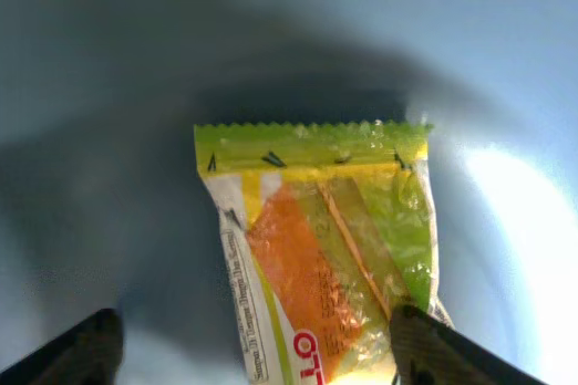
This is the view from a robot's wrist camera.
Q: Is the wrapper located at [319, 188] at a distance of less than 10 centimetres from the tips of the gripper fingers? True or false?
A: True
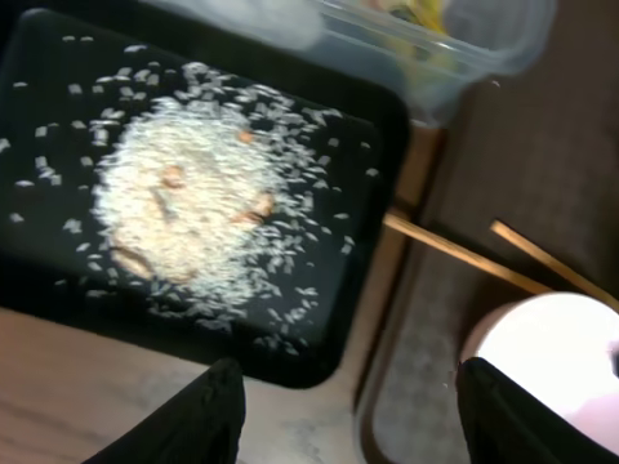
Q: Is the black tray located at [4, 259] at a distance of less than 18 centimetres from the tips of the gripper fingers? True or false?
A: False
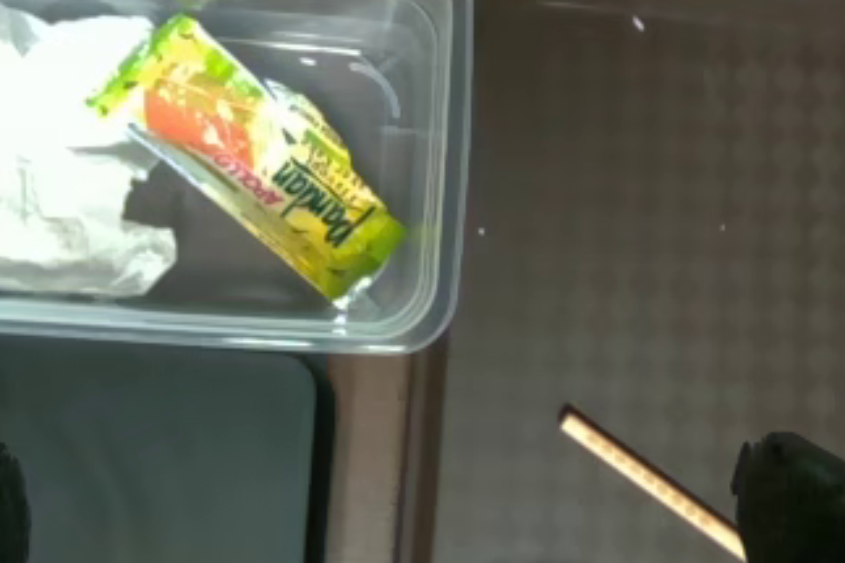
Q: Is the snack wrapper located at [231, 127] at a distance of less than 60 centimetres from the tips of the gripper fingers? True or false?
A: True
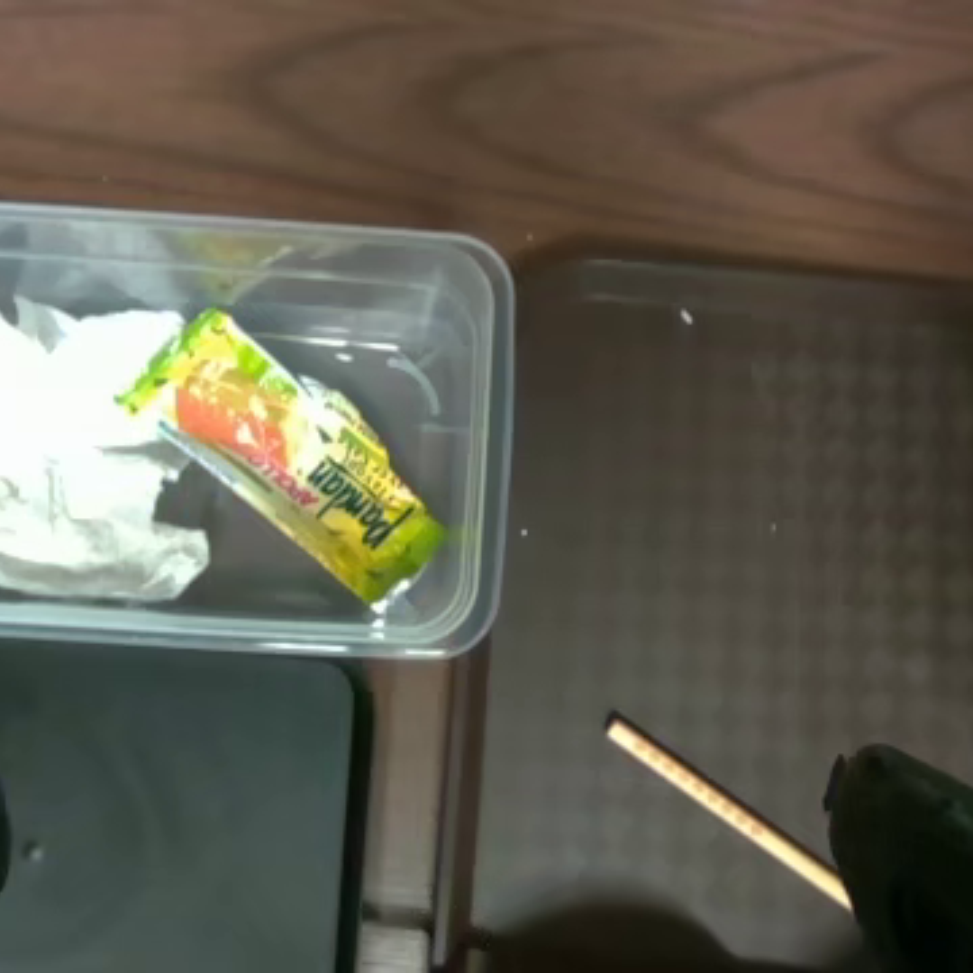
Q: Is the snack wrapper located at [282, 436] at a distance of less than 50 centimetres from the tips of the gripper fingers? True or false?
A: True
